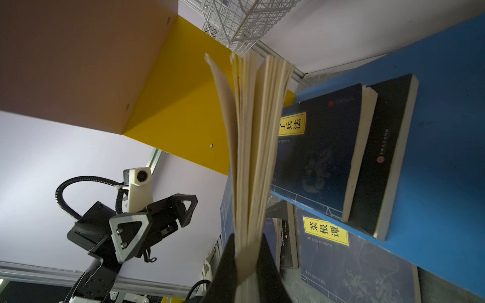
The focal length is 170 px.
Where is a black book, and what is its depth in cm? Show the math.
Pixel: (372, 203)
Edge pixels: (364, 231), (395, 78)
Apparent span = sqrt((395 - 364)^2 + (231 - 78)^2) = 156 px
Real span: about 14.4 cm
Distance = focal length * real span / apparent span = 170 * 14.4 / 156 = 15.7 cm
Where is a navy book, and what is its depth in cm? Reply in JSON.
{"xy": [352, 270], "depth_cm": 26.7}
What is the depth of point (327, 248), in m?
0.309
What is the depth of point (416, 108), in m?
0.158
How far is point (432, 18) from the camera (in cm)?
28.8
